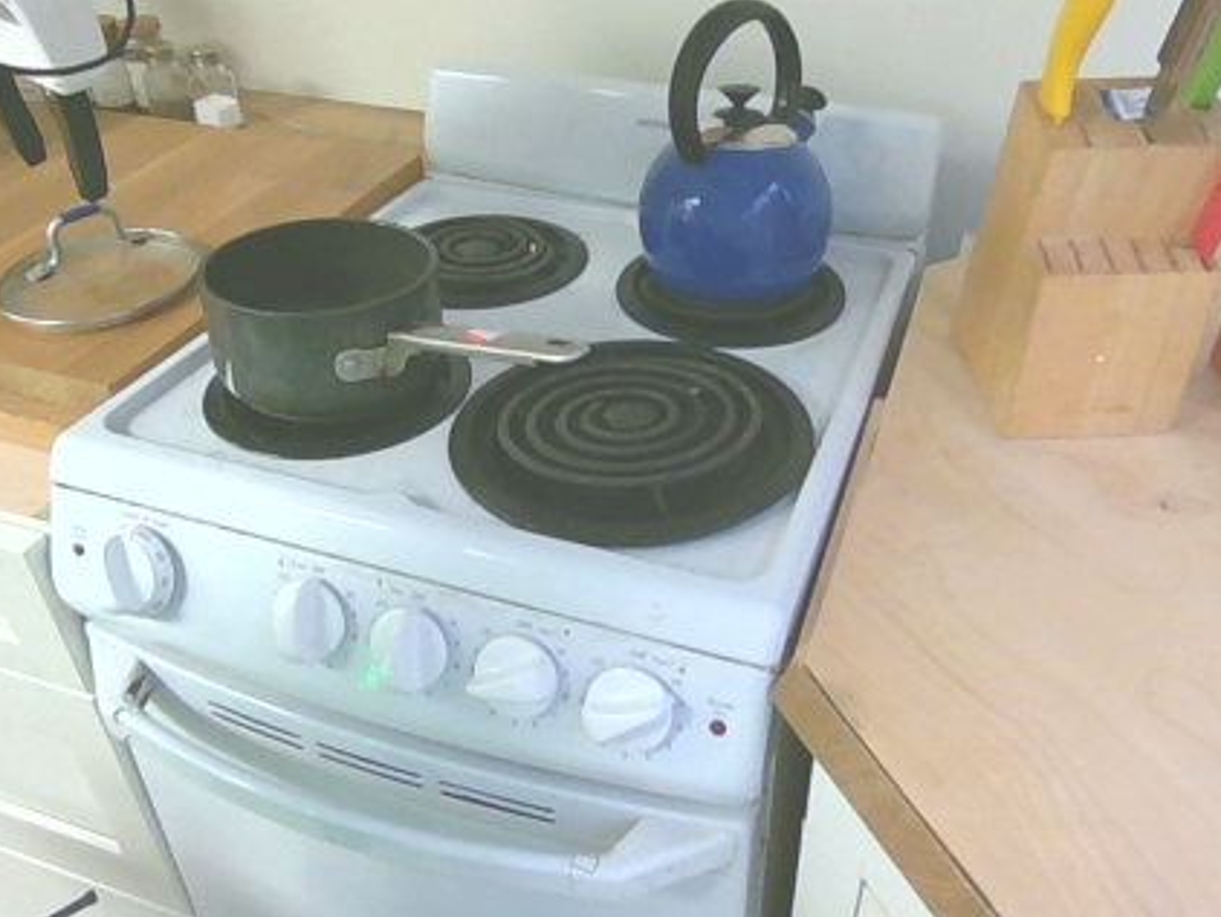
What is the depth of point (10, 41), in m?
0.727
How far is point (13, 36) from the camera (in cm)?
71.9
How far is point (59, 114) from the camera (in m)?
0.758
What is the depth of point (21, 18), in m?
0.685
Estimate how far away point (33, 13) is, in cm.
68.6
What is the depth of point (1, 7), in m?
0.713
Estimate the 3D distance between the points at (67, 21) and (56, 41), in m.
0.015
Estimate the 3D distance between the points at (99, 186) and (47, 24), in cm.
14.2
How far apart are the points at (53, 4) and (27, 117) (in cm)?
17.7
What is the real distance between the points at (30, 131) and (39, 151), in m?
0.017
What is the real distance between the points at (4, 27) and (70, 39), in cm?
5.4
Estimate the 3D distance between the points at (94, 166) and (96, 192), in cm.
2.1
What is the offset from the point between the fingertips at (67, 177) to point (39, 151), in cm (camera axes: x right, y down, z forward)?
-3.0, -2.3, 1.6
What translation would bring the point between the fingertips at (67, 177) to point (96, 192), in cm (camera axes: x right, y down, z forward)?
3.5, 1.6, -2.8
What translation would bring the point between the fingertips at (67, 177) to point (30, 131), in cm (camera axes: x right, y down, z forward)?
-3.1, -3.6, 0.5
